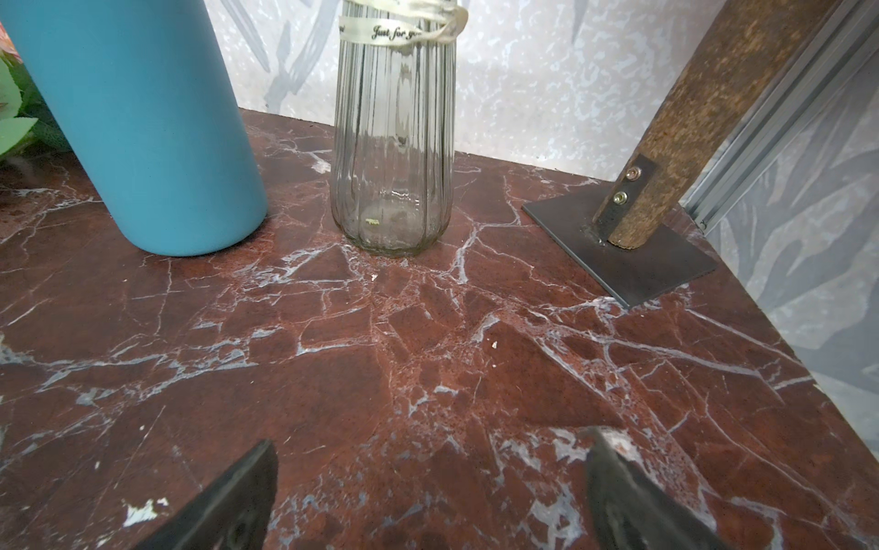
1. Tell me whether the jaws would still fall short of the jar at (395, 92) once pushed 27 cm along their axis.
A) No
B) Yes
A) No
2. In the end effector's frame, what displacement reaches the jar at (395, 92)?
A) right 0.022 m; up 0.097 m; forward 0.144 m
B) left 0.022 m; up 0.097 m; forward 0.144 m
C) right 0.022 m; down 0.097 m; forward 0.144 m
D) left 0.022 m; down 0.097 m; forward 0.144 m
B) left 0.022 m; up 0.097 m; forward 0.144 m
